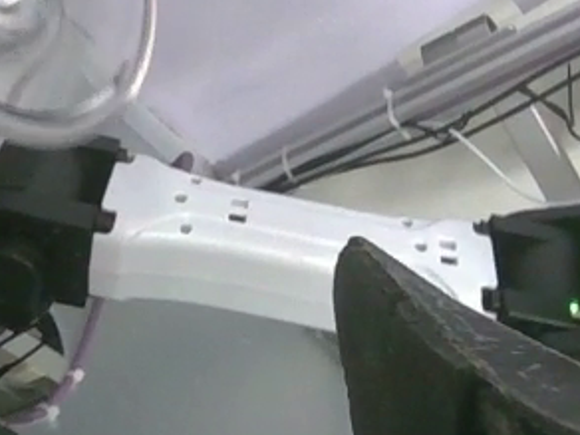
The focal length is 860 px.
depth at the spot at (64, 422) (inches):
21.5
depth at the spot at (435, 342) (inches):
4.0
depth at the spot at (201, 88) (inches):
29.6
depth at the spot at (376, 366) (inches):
4.8
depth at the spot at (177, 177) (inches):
16.9
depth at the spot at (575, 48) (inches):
26.5
